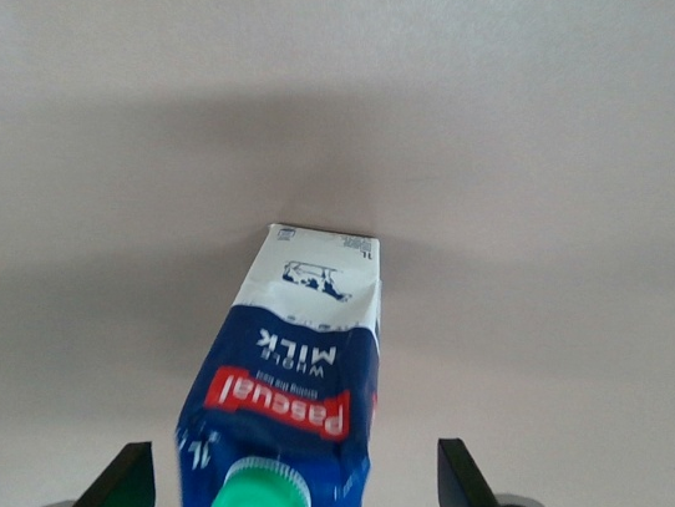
- Say the depth of the milk at (300, 383). (in centimetres) Reply in plain English.
- In camera coordinates, the milk at (300, 383) has a depth of 19.6 centimetres.
- What's the depth of the point at (90, 4) in this frame? (in centimetres) Reply in plain English.
- The distance from the camera to the point at (90, 4) comes out to 28.0 centimetres.
- Which is closer: the point at (192, 478), the point at (363, 237)? Reply in plain English.
- In the depth comparison of the point at (192, 478) and the point at (363, 237), the closer one is the point at (192, 478).
- So how far away from us is the point at (167, 255) in this picture? (in centimetres) Reply in plain English.
- From the lens, the point at (167, 255) is about 34.0 centimetres away.
- how far away is the point at (206, 452) from the camera in this shot
(in centimetres) Reply in plain English.
- The point at (206, 452) lies at roughly 16.4 centimetres from the camera.
- Distance from the point at (206, 452) to the milk at (300, 383)? (in centimetres) Reply in plain English.
- A straight line from the milk at (300, 383) to the point at (206, 452) would be 4.7 centimetres long.
- Could you work out the distance between the point at (658, 143) and the point at (167, 255)? (in centimetres) Reply in plain English.
- A string stretched from the point at (658, 143) to the point at (167, 255) would measure 32.7 centimetres.
- Could you estimate how far the point at (658, 143) is from the camera? (in centimetres) Reply in plain English.
- The camera sees the point at (658, 143) at a depth of 29.9 centimetres.
